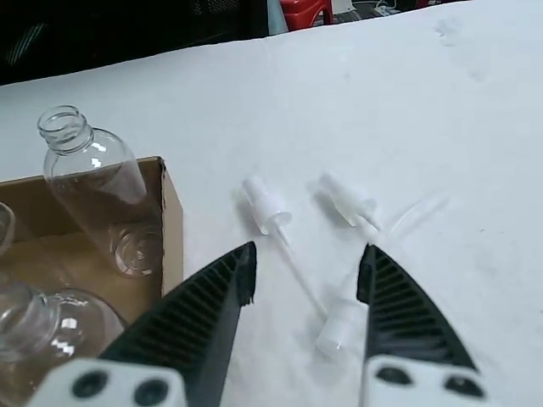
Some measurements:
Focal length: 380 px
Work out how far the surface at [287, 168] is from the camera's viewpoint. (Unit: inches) About 12.1 inches.
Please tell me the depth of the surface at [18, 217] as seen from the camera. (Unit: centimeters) Approximately 25.5 centimeters.
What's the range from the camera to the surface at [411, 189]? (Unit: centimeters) Its depth is about 28.4 centimeters.
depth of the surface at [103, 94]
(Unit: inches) That's 15.6 inches.
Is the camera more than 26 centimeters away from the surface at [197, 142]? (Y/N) Y
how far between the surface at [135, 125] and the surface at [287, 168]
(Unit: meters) That's roughly 0.156 meters.
